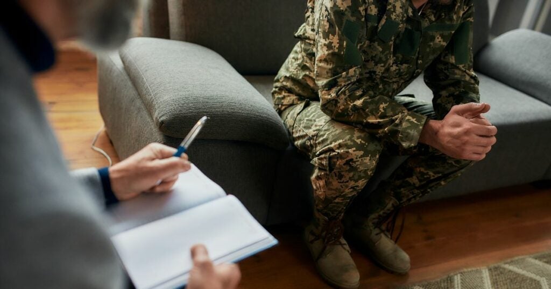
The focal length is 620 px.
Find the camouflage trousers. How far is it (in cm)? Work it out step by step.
Pixel: (361, 160)
Edges: (295, 144), (450, 180)
Size in the image = √((450 − 295)² + (180 − 144)²) = 159 px
Actual size ≈ 45.5 cm
Depth = focal length × actual size ÷ size in the image = 620 × 45.5 ÷ 159 = 177.4 cm
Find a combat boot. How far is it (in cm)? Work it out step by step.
Pixel: (377, 239)
Edges: (353, 212), (405, 273)
Size in the image = √((405 − 353)² + (273 − 212)²) = 80 px
Actual size ≈ 25.0 cm
Depth = focal length × actual size ÷ size in the image = 620 × 25.0 ÷ 80 = 193.8 cm
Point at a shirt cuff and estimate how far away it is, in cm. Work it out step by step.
Pixel: (107, 186)
Edges: (102, 167), (112, 204)
Size in the image = √((112 − 102)² + (204 − 167)²) = 38 px
Actual size ≈ 7.8 cm
Depth = focal length × actual size ÷ size in the image = 620 × 7.8 ÷ 38 = 127.3 cm
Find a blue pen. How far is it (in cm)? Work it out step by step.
Pixel: (190, 136)
Edges: (176, 156), (205, 116)
Size in the image = √((205 − 176)² + (156 − 116)²) = 49 px
Actual size ≈ 10.6 cm
Depth = focal length × actual size ÷ size in the image = 620 × 10.6 ÷ 49 = 134.1 cm
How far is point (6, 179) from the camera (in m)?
0.845
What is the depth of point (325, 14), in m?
1.639
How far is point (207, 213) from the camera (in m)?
1.293
